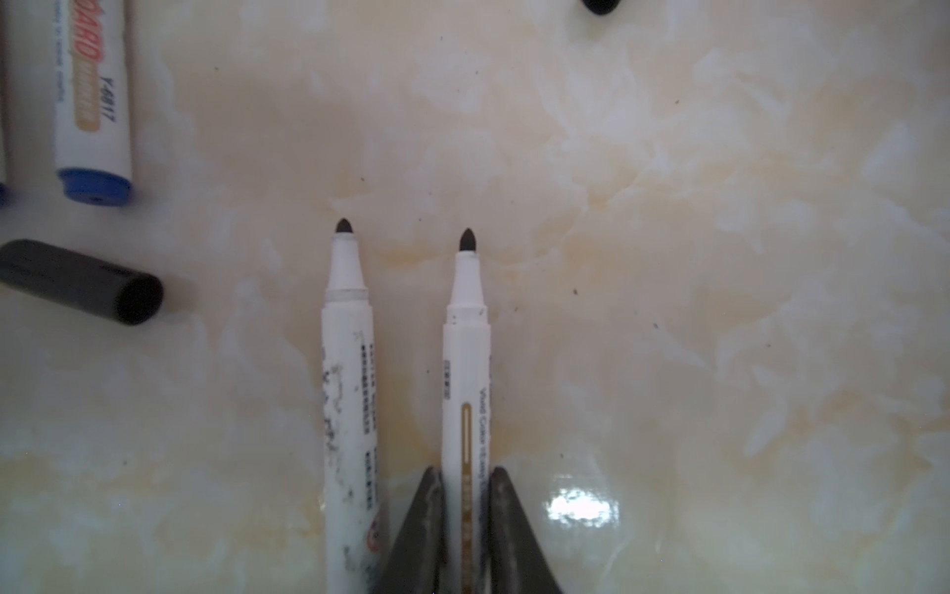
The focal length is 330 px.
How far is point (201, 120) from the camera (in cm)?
10.1
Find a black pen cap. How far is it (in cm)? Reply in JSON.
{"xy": [120, 293], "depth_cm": 8.6}
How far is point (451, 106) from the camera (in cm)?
10.4
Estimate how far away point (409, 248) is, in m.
0.101
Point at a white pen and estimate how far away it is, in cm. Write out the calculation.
Pixel: (351, 471)
Edges: (323, 406), (375, 406)
Size in the image = 375 - 323 = 52 px
Physical size ≈ 1.3 cm
Depth = focal length * physical size / size in the image = 330 * 1.3 / 52 = 8.2 cm
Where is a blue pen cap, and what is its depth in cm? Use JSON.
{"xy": [90, 186], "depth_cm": 8.9}
